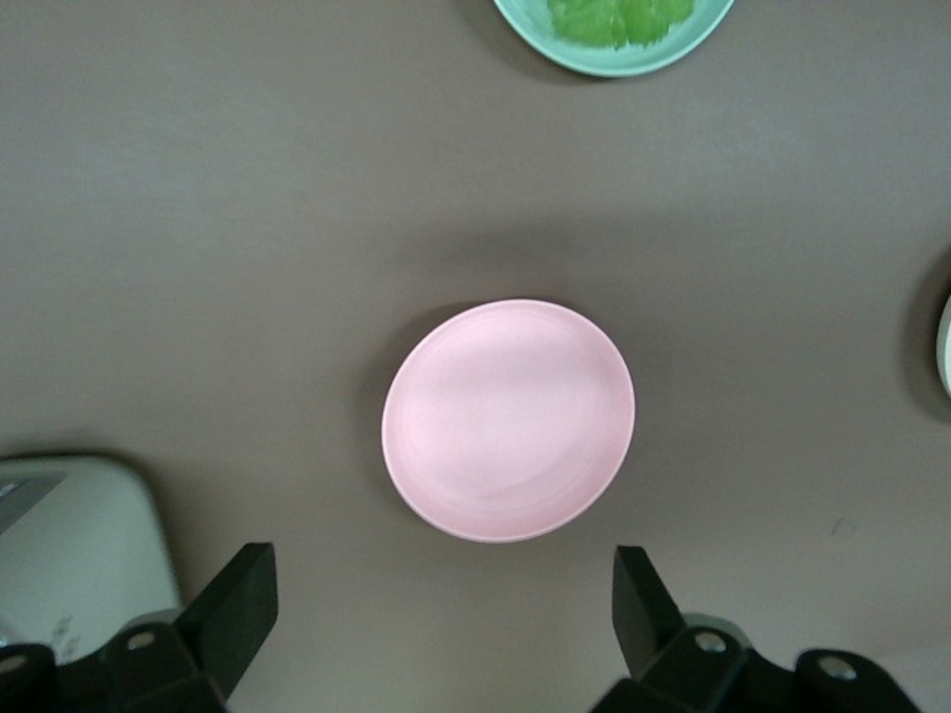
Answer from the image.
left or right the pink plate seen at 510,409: right
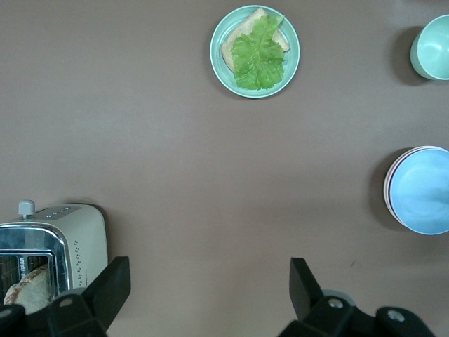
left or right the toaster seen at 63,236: left
